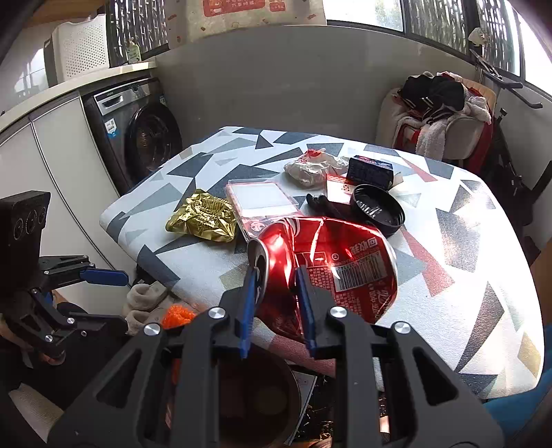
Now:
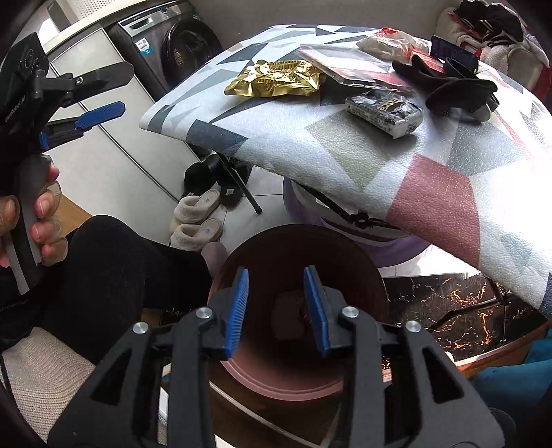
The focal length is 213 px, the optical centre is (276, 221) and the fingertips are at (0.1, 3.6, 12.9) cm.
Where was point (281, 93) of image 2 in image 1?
[206, 238]
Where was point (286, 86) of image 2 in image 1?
[211, 232]
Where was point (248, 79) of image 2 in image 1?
[184, 217]
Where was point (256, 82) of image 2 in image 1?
[190, 222]
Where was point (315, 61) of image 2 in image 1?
[235, 207]
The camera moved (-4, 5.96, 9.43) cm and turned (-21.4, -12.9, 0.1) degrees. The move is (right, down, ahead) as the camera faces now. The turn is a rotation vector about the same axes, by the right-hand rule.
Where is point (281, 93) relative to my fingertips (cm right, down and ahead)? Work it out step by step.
In image 1: (206, 238)
Lens distortion: too large to triangulate
Estimated depth ≈ 22.3 cm
Right of the camera ≈ 0.6 cm
Down from the camera ≈ -15.3 cm
From the fingertips = (right, down, depth) - fingertips = (0.6, -15.3, 22.3) - (0.1, 3.6, 12.9) = (0.5, -18.9, 9.4) cm
Would closing now pinch that exact spot? no
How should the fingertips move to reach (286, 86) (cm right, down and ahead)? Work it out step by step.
In image 1: (211, 232)
Lens distortion: too large to triangulate
Estimated depth ≈ 21.6 cm
Right of the camera ≈ 1.3 cm
Down from the camera ≈ -16.0 cm
From the fingertips = (right, down, depth) - fingertips = (1.3, -16.0, 21.6) - (0.1, 3.6, 12.9) = (1.2, -19.6, 8.7) cm
Would closing now pinch that exact spot? no
